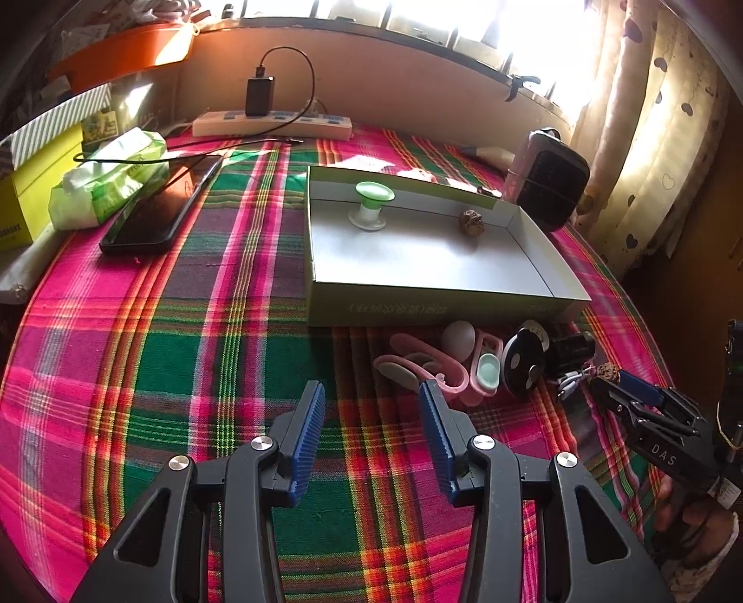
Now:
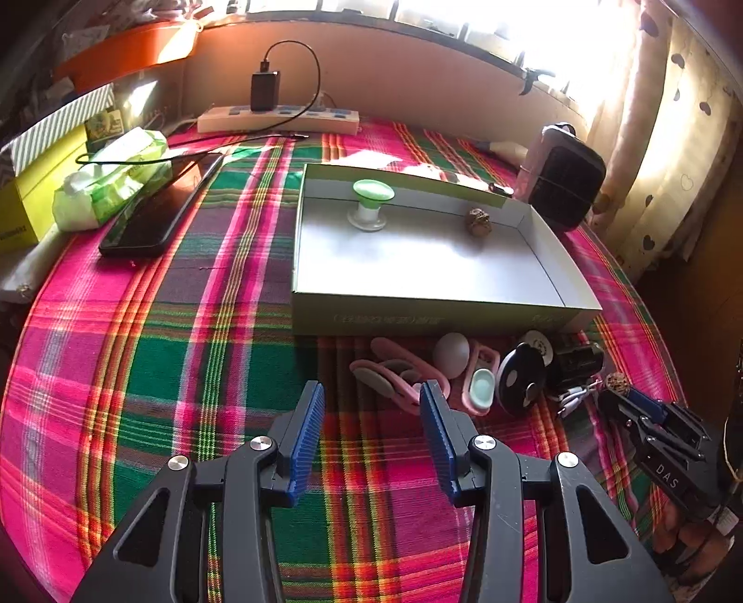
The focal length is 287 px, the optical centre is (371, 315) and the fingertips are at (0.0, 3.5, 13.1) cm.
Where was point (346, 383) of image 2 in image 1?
[362, 371]
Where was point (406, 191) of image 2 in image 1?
[403, 193]
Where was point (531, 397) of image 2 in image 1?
[533, 379]
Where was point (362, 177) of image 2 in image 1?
[363, 179]
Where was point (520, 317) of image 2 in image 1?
[518, 307]
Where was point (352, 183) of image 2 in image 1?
[354, 185]
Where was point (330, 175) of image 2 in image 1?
[331, 177]
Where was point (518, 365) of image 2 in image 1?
[521, 348]
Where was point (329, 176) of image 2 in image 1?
[331, 178]
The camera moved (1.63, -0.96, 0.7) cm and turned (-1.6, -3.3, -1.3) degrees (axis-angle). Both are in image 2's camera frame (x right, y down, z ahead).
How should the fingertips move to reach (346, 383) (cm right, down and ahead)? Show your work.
In image 1: (362, 371)
Lens distortion: small
With the camera's turn undone = (362, 371) rotated by (1.6, 3.3, 1.3) degrees = (377, 363)
Parallax in x = 377 − 346 = 31 px
Pixels from centre = 377 − 371 = 6 px
Depth = (focal length × move right − pixels from centre × move ahead) / parallax = (287 × 1.63 − 6 × 0.7) / 31 = (467.81 − 4.2) / 31 = 463.61 / 31 = 15.0 cm
Right of the camera = (x − centre x) × depth / focal length = (346 − 371) × 15.0 / 287 = -1.3 cm
Down from the camera = (y − centre y) × depth / focal length = (383 − 315) × 15.0 / 287 = 3.6 cm
Offset = (right, down, depth) − fingertips = (-1.3, 3.6, 15.0) − (0.0, 3.5, 13.1) = (-1.3, 0.1, 1.9) cm
Would closing now pinch that exact spot? no
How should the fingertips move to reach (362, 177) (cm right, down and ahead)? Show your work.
In image 1: (363, 179)
Lens distortion: small
With the camera's turn undone = (363, 179) rotated by (1.6, 3.3, 1.3) degrees = (383, 169)
Parallax in x = 383 − 362 = 21 px
Pixels from centre = 383 − 371 = 12 px
Depth = (focal length × move right − pixels from centre × move ahead) / parallax = (287 × 1.63 − 12 × 0.7) / 21 = (467.81 − 8.4) / 21 = 459.41 / 21 = 21.9 cm
Right of the camera ≈ -0.7 cm
Down from the camera ≈ -11.5 cm
Offset = (right, down, depth) − fingertips = (-0.7, -11.5, 21.9) − (0.0, 3.5, 13.1) = (-0.7, -15.0, 8.8) cm
Would closing now pinch that exact spot? no
